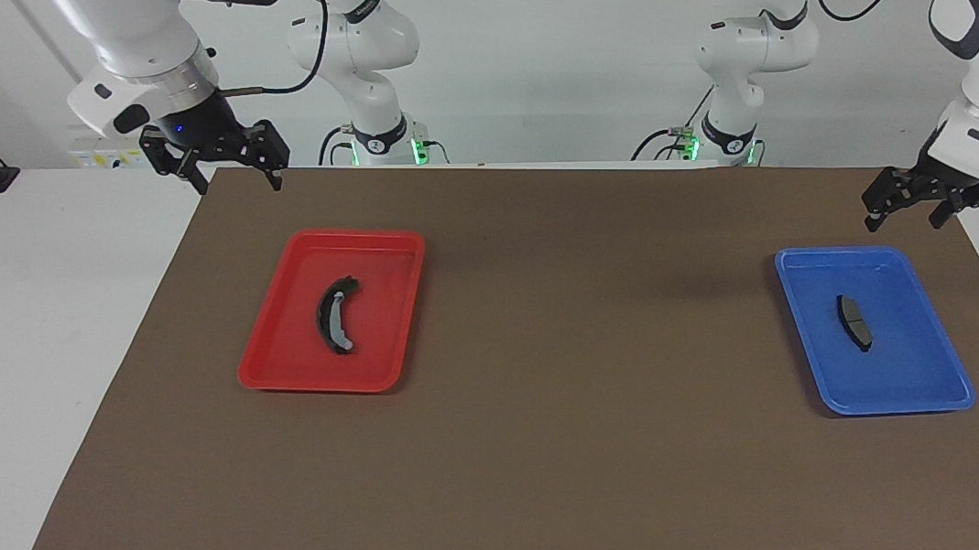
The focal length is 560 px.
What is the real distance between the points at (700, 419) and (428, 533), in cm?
45.3
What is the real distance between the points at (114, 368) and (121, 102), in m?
0.623
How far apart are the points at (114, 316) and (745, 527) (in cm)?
112.4
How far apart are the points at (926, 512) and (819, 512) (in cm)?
16.3
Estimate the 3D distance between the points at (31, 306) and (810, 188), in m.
1.529
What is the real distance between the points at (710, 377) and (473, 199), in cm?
60.3
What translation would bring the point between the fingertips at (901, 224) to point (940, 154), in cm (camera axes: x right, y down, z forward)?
-6.8, -5.7, -17.6
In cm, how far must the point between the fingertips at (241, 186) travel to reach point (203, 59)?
20.5
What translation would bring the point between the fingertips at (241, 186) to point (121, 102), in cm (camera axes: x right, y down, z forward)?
0.2, -4.5, -20.4
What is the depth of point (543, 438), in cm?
89.2
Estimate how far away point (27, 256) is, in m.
1.080
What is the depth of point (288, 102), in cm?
181.3
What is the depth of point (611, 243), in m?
1.129
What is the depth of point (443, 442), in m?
0.885
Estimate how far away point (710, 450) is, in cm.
88.5
